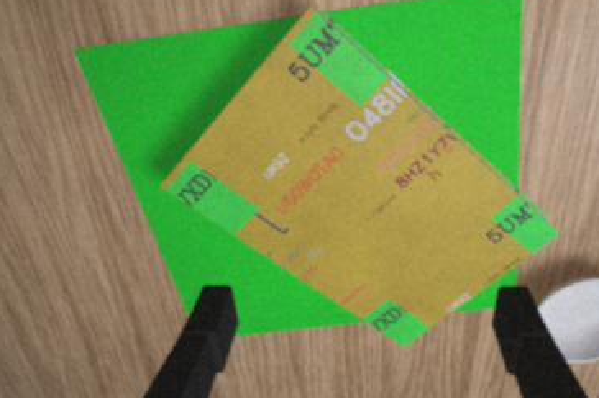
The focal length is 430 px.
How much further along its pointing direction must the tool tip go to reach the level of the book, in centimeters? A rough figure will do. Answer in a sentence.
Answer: In the pointing direction, the distance still to close between the jaws and the book is 15 centimetres.
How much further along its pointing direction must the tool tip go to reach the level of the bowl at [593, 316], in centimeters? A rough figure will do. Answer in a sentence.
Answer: In the pointing direction, the distance still to close between the jaws and the bowl is 17 centimetres.
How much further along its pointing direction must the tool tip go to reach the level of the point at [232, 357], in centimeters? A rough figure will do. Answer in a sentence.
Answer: In the pointing direction, the distance still to close between the jaws and the point at [232, 357] is 16 centimetres.
